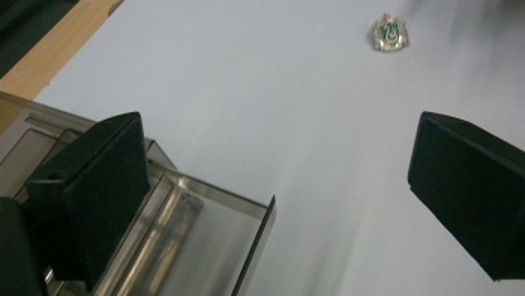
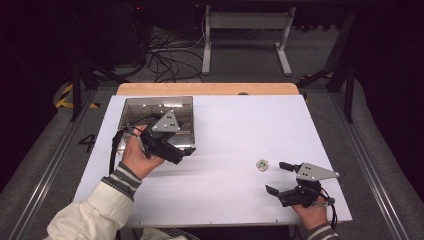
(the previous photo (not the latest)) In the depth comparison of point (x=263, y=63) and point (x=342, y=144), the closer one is point (x=342, y=144).
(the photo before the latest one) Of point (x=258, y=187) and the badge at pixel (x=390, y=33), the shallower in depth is point (x=258, y=187).
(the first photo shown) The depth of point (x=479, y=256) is 76 mm.
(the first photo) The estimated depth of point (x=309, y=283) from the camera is 231 mm.
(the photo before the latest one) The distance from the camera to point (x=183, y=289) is 240 mm.
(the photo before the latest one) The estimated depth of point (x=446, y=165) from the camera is 84 mm.
